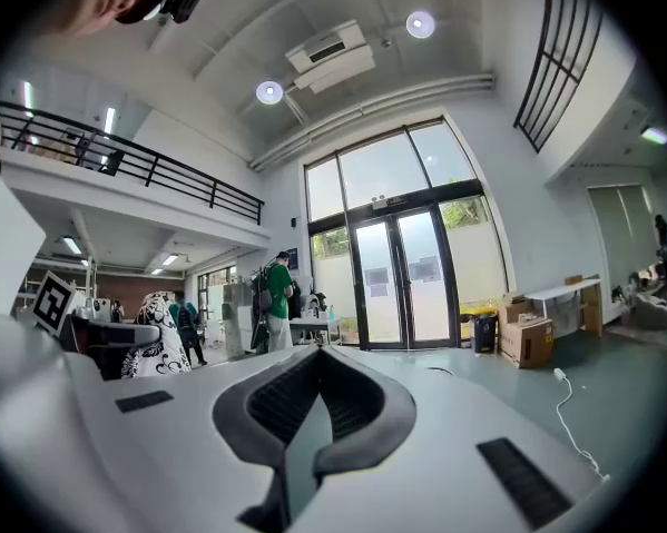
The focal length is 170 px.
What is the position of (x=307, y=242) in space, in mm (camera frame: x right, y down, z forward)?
(-528, -505, 3411)

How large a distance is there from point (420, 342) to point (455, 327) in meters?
0.597

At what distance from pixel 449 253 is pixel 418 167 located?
1.664 m

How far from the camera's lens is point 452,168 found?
240.3 centimetres

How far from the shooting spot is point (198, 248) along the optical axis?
3.596 meters

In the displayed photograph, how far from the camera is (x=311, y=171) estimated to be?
3.743 metres

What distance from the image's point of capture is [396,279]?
271.3 centimetres

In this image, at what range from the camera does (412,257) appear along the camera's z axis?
2.643m

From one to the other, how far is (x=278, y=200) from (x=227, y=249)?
196.6cm

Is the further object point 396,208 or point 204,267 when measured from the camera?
point 204,267

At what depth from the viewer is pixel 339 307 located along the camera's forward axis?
3.107 m

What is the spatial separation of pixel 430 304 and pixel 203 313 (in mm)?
7000

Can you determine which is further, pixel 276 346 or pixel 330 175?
pixel 330 175

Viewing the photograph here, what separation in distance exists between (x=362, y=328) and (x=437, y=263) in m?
1.655

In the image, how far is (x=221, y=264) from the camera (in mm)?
4588

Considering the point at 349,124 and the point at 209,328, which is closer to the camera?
the point at 349,124

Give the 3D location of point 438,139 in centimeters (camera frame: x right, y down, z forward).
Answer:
(206.7, -244.0, 251.3)

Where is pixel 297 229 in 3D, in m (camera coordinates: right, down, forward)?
(-0.721, -0.746, 3.312)

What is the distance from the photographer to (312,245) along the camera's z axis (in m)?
3.490

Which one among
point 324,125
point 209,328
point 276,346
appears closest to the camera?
point 276,346

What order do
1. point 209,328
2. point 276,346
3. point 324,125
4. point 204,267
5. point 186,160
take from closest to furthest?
point 276,346, point 186,160, point 324,125, point 209,328, point 204,267

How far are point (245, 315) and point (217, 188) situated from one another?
8.943ft

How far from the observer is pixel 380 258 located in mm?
2874
